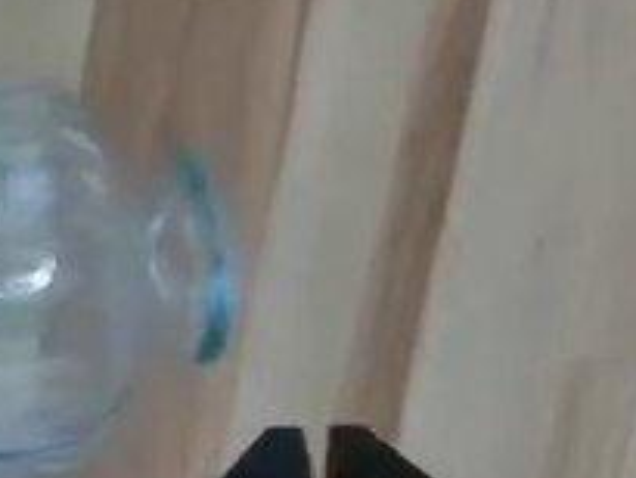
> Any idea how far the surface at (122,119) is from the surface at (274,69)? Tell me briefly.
roughly 1.3 in
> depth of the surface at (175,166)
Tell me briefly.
7.4 in.
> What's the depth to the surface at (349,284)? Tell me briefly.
Estimated at 8.5 in.
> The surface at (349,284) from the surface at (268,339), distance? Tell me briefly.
Estimated: 0.9 in.
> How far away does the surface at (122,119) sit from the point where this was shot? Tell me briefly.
About 7.1 in from the camera.
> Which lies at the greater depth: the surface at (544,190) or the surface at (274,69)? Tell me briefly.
It's the surface at (544,190).
